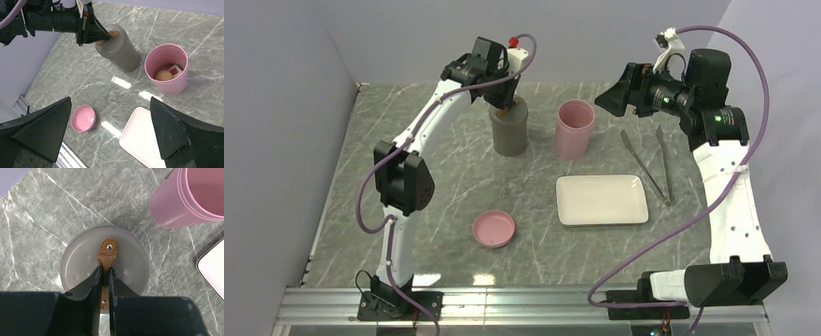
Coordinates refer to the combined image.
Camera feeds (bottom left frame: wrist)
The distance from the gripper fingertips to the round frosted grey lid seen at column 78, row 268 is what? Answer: 31 mm.
